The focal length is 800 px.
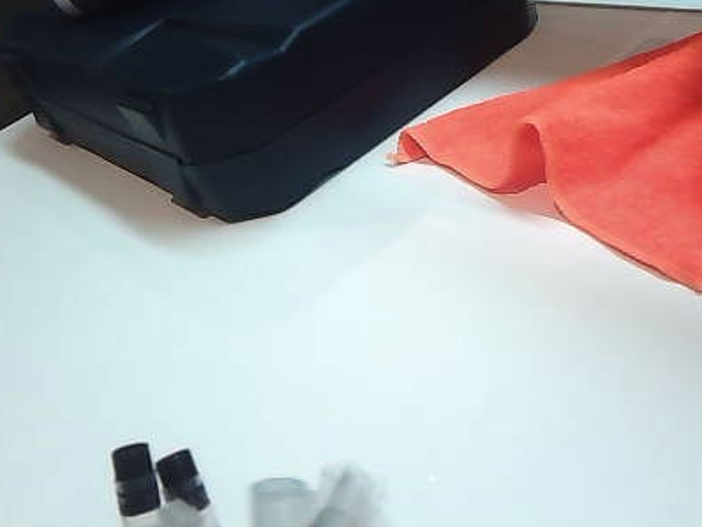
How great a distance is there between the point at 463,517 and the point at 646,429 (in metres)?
0.068

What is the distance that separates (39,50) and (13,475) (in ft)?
1.098

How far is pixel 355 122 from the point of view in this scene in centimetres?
47.3

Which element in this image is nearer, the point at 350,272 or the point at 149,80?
the point at 350,272

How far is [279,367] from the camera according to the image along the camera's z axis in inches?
14.10

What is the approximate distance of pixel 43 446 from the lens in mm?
366

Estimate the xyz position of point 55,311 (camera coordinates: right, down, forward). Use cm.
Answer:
(-17.0, 2.7, 45.9)

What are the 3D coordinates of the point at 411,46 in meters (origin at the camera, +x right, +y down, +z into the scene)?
(0.037, -0.131, 0.482)

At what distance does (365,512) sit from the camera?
283 mm

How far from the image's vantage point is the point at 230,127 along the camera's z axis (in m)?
0.429

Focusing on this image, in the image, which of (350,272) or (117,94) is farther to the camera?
(117,94)

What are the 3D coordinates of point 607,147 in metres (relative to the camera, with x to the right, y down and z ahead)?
(0.120, -0.054, 0.377)

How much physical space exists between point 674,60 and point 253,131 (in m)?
0.215

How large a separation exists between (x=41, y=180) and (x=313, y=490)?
16.69 inches

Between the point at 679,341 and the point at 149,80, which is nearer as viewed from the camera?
the point at 679,341

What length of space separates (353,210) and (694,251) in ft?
0.589

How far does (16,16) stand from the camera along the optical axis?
2.200 ft

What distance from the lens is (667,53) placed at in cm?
39.4

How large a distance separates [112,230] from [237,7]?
163mm

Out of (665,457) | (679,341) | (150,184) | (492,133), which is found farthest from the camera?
(150,184)

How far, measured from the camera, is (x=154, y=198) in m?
0.535

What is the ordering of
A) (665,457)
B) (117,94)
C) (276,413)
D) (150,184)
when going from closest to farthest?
(665,457) < (276,413) < (117,94) < (150,184)

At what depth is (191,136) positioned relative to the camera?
0.433 m
